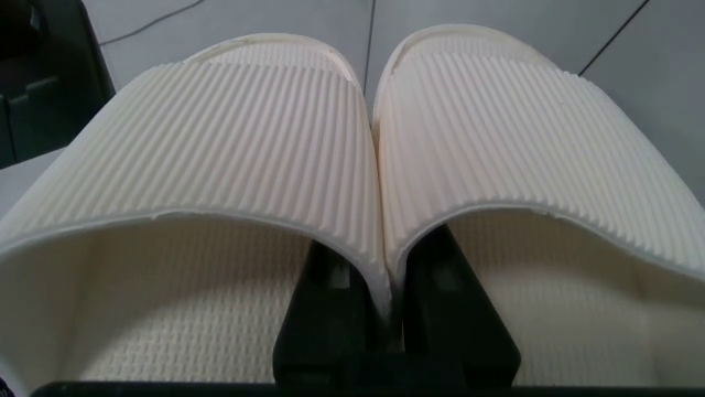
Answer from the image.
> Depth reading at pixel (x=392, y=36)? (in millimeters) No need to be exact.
505 mm
